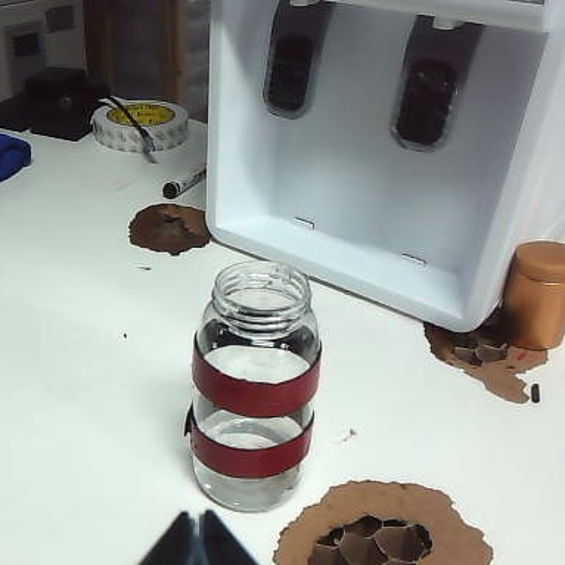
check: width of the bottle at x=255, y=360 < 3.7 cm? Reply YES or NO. NO
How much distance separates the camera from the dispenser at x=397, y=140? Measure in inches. 17.8 in
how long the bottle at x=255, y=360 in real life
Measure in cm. 13.5 cm
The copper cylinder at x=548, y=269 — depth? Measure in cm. 45.7 cm
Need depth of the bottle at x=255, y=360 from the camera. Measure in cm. 30.9 cm
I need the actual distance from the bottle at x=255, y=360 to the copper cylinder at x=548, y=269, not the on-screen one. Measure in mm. 267 mm
